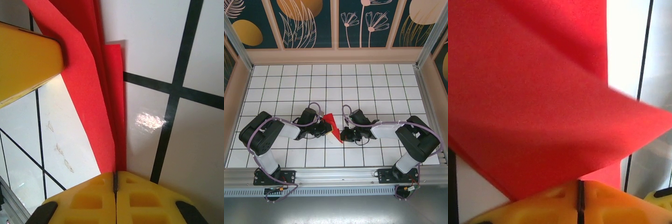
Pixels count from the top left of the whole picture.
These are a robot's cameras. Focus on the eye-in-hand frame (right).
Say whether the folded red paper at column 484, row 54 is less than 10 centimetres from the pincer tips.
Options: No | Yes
Yes
